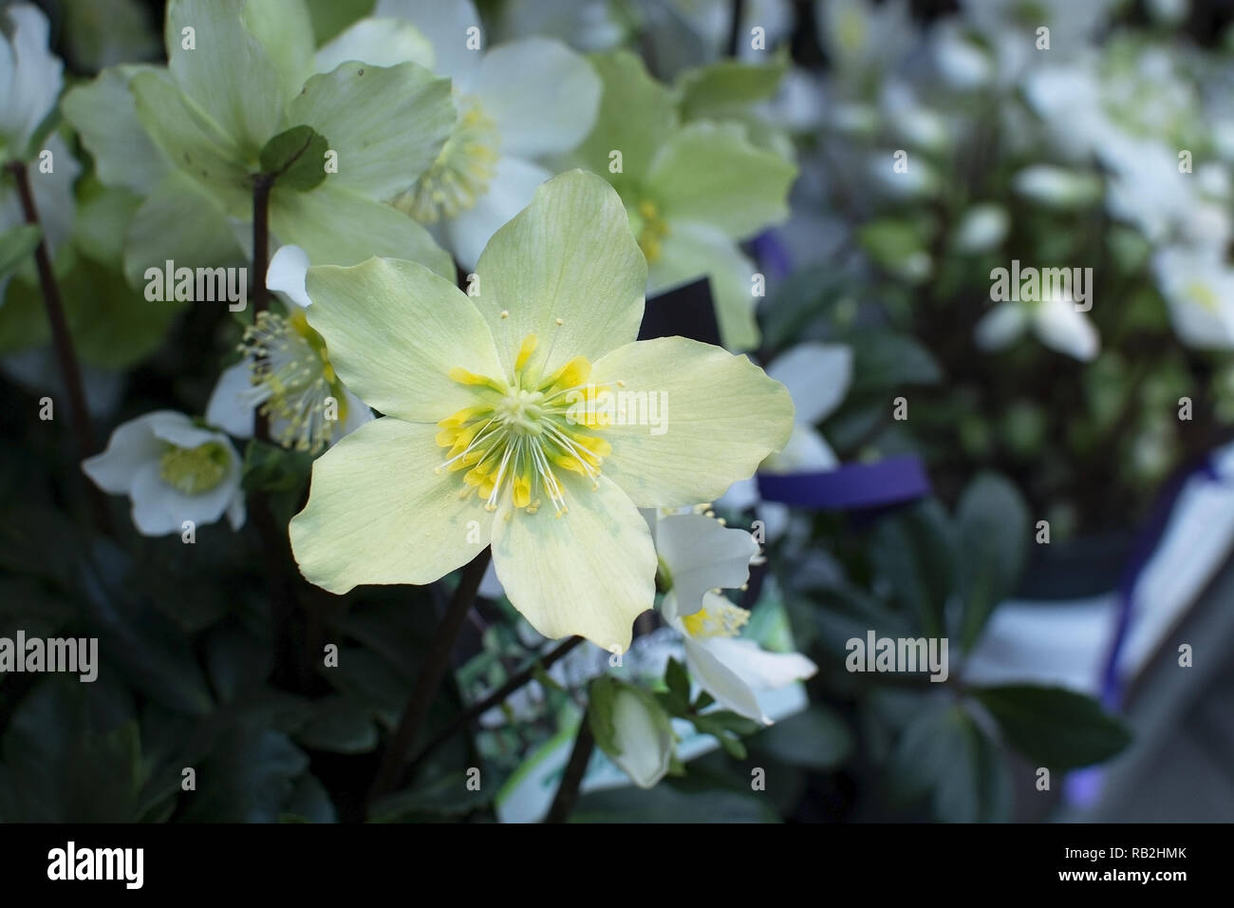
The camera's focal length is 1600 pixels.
At what distance from the camera does the white petal at pixel 385,510 appear, in inches? Roughly is fine. Tell me briefly.
The white petal at pixel 385,510 sits 9 inches from the camera.
What's the grasp width for the green-veined petal at pixel 564,272, in inches? Roughly is fine. Tell me briefly.
Edge to edge, the green-veined petal at pixel 564,272 spans 1 inch.
What's the white hellebore flower at pixel 523,419's width, in inches? Roughly is fine. Tell me briefly.
The estimated width of the white hellebore flower at pixel 523,419 is 3 inches.
What would you say the width of the white petal at pixel 385,510 is, in inches? Roughly is fine. Tell me briefly.
The white petal at pixel 385,510 measures 1 inch across.
